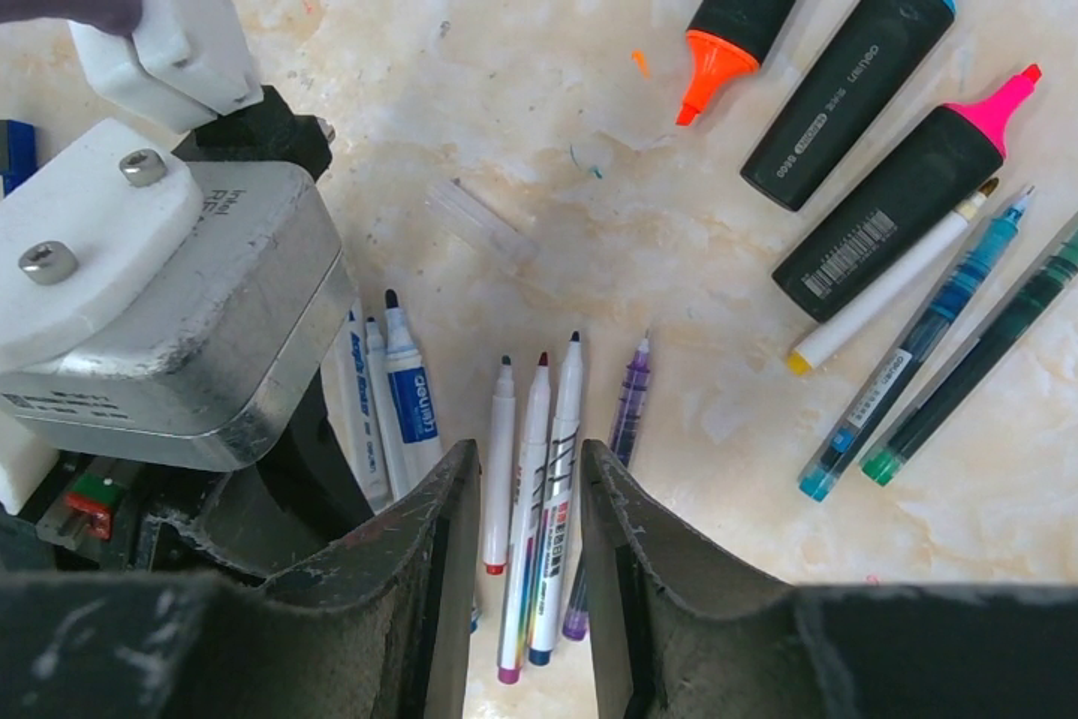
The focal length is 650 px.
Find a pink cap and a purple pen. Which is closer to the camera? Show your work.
Pink cap: at (990, 113), depth ≈ 20.0 cm
Purple pen: at (638, 370), depth ≈ 23.6 cm
Comparison: 20.0 < 23.6
Closer to the camera: pink cap
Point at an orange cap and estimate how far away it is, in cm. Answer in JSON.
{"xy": [722, 60], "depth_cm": 21.2}
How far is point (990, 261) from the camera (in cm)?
20.9
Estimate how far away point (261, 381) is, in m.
0.09
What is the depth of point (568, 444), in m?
0.24
